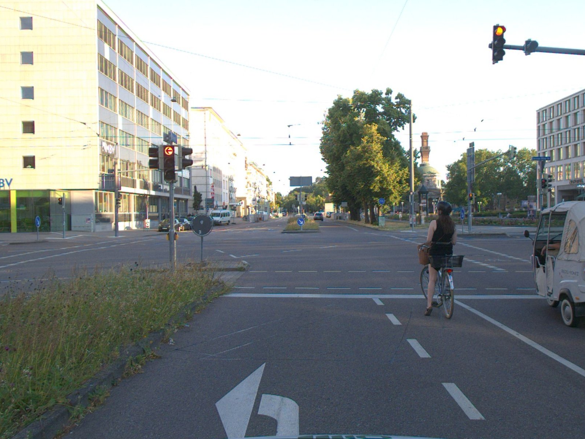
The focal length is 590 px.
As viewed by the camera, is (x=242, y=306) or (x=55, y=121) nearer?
(x=242, y=306)

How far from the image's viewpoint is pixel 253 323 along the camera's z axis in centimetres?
847

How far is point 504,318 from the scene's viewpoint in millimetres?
8916

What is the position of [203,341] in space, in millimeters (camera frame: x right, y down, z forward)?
(-1081, 1404, 7199)

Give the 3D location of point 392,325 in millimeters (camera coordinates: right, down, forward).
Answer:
(1440, 1453, 8444)

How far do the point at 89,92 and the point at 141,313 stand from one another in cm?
5741

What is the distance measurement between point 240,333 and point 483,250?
59.0ft

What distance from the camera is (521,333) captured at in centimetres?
783

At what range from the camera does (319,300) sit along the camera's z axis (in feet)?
35.7

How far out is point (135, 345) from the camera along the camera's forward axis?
6398 mm

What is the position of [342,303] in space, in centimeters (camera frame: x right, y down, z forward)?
(90, 143, 1056)

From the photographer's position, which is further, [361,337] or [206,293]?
[206,293]

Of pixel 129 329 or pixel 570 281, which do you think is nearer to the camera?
pixel 129 329

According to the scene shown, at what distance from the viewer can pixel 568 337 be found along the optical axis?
760cm

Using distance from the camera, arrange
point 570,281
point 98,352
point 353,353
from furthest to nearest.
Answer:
point 570,281
point 353,353
point 98,352

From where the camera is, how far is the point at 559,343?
7177mm

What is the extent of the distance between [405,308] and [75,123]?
185 feet

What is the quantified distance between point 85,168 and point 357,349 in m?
57.8

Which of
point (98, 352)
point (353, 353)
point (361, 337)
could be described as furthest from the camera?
point (361, 337)

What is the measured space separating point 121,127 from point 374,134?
1138 inches

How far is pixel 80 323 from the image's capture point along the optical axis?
6.06 meters

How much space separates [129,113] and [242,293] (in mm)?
64518

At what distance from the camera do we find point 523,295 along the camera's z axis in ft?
38.4
